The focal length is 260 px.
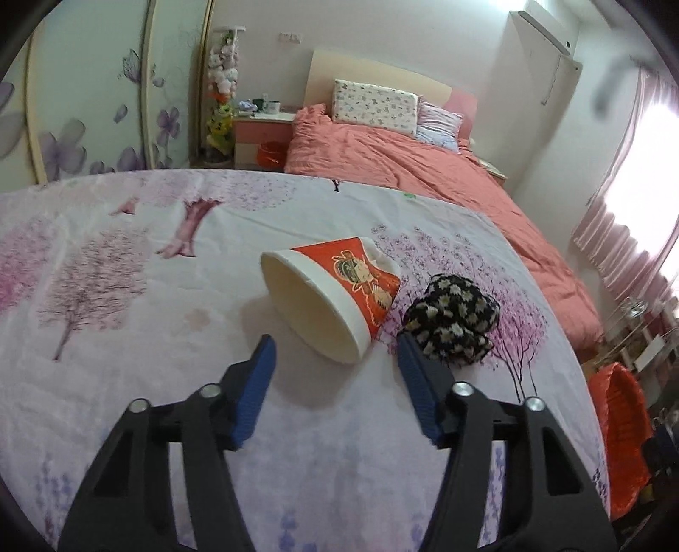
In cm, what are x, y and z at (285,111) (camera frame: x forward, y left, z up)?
(171.4, 42.2, 130.9)

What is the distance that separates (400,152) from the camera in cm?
140.3

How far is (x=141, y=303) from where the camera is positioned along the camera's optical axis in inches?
5.93

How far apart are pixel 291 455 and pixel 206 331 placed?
9.4cm

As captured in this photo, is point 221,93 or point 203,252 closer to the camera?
point 203,252

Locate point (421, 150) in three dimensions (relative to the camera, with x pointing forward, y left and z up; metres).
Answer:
(1.527, -0.543, 0.850)

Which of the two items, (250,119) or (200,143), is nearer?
(250,119)

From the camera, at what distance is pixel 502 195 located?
4.569ft

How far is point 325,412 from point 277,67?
218.3cm

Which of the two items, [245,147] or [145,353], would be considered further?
[245,147]

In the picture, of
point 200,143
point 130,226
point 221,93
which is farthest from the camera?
point 200,143

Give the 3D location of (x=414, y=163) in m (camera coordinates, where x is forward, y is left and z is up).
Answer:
(1.320, -0.422, 0.642)

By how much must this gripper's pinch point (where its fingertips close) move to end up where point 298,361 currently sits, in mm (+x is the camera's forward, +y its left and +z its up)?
(26, 25, -18)

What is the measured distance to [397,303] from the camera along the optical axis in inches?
8.27

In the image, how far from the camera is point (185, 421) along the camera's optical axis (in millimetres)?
57

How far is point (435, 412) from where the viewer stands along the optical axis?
0.232 ft

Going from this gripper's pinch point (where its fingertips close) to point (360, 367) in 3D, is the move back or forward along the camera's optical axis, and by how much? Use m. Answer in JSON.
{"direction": "forward", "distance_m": 0.033}

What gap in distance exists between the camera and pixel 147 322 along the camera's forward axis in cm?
14.3

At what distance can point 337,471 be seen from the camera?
0.11 metres

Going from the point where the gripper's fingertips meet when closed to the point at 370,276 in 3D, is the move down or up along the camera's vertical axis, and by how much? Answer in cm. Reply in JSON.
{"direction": "up", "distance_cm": 3.6}

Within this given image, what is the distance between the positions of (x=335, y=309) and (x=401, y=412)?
81 mm

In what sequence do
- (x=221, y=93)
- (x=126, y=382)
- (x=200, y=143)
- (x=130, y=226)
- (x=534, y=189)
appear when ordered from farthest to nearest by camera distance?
(x=534, y=189) → (x=200, y=143) → (x=221, y=93) → (x=130, y=226) → (x=126, y=382)

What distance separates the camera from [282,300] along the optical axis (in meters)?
0.17

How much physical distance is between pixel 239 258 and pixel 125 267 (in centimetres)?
10.7

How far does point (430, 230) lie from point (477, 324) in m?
0.18

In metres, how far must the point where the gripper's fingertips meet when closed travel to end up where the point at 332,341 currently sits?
0.01

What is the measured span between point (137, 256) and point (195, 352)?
4.52 inches
